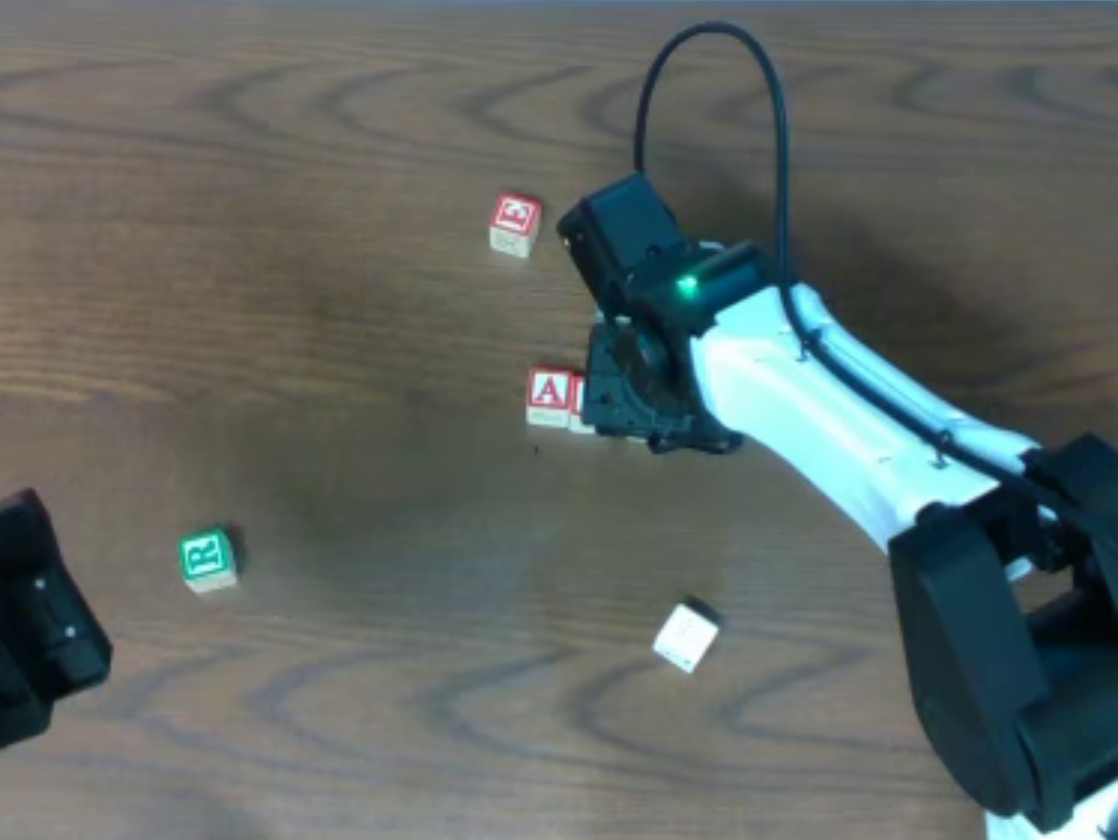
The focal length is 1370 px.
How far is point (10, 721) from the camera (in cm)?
44.0
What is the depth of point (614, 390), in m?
0.84
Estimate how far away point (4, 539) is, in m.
0.44
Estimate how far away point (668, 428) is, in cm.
83.3
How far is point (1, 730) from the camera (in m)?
0.44
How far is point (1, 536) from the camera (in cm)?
43.7
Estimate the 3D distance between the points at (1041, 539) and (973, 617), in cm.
6.7
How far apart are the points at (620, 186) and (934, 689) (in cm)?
32.8
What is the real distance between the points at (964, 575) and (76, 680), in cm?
31.0
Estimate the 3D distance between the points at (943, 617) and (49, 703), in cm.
30.7
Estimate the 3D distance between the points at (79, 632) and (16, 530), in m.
0.04
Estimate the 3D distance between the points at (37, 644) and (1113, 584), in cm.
38.0
